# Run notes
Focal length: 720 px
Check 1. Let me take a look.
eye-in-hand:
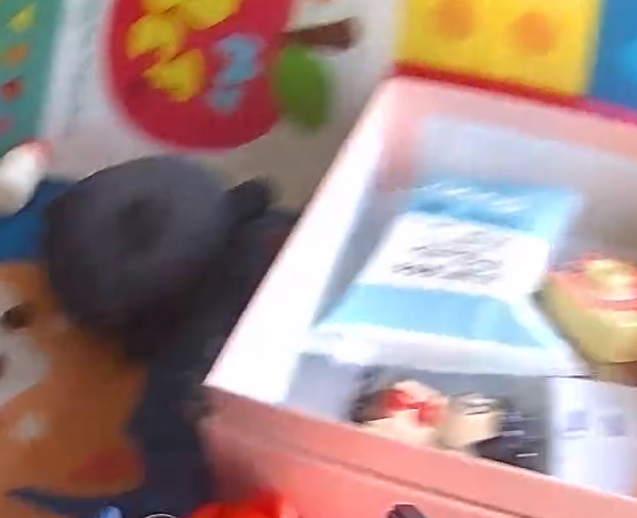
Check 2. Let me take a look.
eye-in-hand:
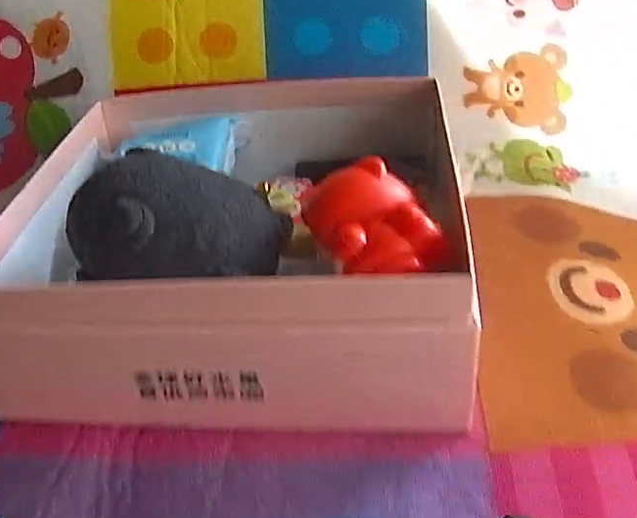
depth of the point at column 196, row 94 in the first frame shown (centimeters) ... 40
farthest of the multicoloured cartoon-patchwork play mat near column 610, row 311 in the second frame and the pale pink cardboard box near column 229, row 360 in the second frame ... multicoloured cartoon-patchwork play mat
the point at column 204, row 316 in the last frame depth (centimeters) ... 24
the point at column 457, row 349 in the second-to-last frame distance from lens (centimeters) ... 26
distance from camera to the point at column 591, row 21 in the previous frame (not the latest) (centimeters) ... 34
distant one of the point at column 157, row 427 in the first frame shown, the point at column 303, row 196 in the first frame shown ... point at column 303, row 196 in the first frame shown
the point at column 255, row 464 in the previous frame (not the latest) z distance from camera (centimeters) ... 21
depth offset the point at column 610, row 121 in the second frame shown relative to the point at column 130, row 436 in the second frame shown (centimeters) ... 16
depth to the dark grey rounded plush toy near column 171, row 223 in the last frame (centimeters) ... 27
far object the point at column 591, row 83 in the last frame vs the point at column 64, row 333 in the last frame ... point at column 591, row 83 in the last frame
